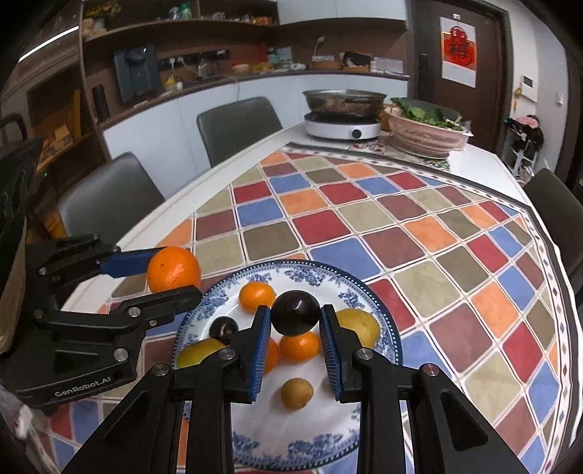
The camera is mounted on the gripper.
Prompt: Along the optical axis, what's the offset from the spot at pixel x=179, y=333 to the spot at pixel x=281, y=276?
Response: Roughly 1.9 inches

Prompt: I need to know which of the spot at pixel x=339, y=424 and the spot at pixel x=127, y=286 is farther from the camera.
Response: The spot at pixel x=127, y=286

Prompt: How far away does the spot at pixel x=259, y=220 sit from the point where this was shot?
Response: Roughly 13.5 inches

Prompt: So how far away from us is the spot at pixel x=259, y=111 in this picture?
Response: Roughly 30.5 inches

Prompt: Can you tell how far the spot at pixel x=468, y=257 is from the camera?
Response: Roughly 9.9 inches

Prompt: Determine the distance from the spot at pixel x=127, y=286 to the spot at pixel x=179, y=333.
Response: Roughly 5.9 inches

